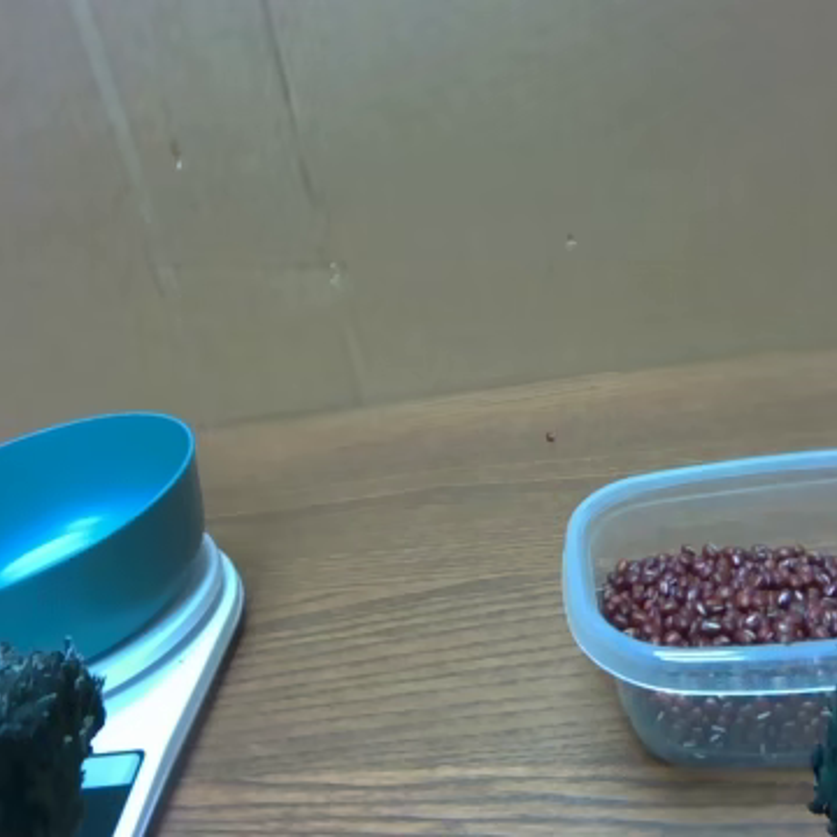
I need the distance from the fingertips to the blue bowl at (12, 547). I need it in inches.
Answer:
16.2 inches
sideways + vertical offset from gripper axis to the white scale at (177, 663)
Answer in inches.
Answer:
Left 5.5 inches and down 7.2 inches
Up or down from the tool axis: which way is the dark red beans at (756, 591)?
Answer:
Down
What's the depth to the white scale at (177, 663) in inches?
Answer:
13.9 inches
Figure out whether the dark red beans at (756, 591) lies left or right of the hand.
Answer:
Right
